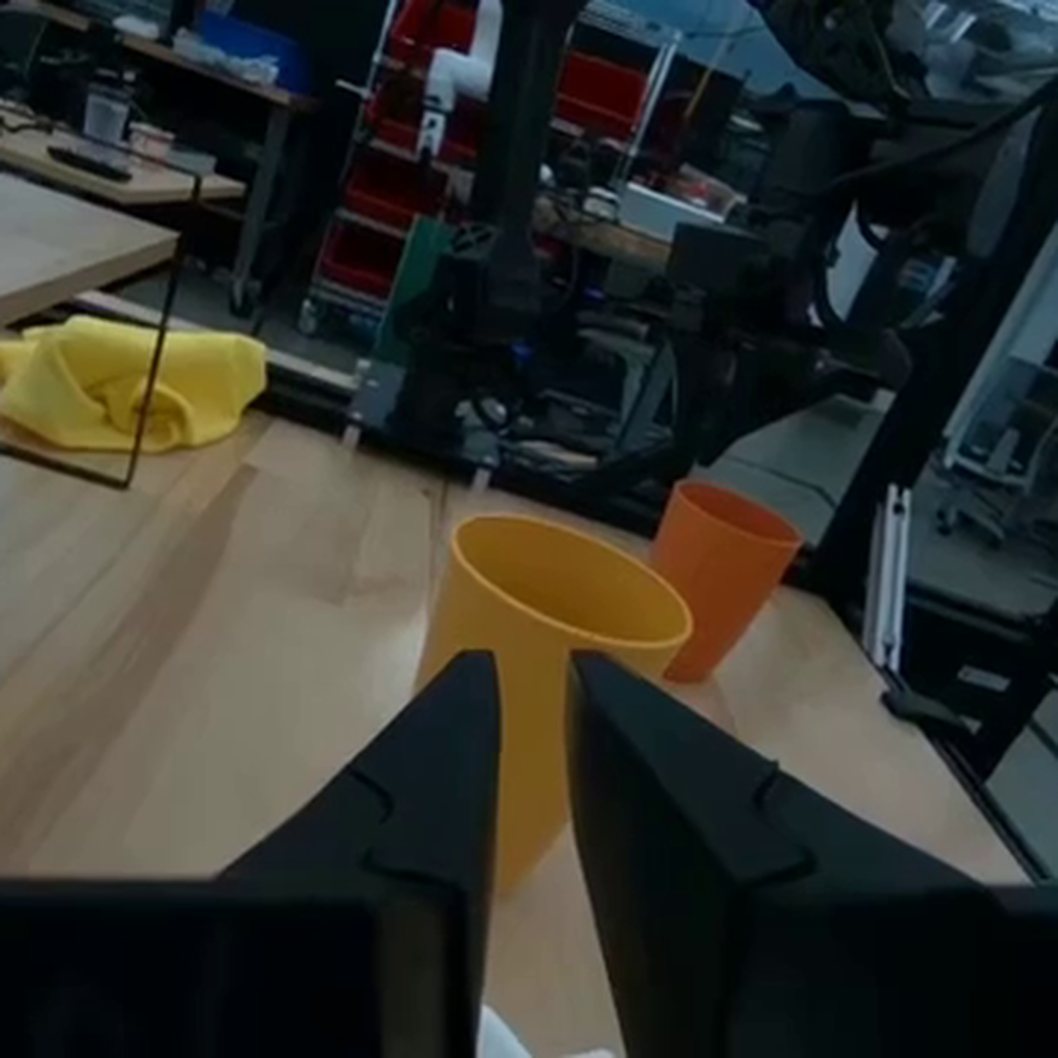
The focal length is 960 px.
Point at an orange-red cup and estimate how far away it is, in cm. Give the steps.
Location: (724, 548)
Edge pixels: (652, 560), (757, 612)
Apparent span = sqrt((757 - 652)^2 + (612 - 560)^2) = 117 px
Actual span ≈ 6.7 cm
Depth = focal length * actual span / apparent span = 960 * 6.7 / 117 = 55.0 cm
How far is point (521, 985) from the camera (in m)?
0.323
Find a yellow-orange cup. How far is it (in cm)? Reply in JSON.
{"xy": [586, 592], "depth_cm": 36.1}
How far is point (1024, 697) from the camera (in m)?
0.827
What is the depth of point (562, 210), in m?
2.439
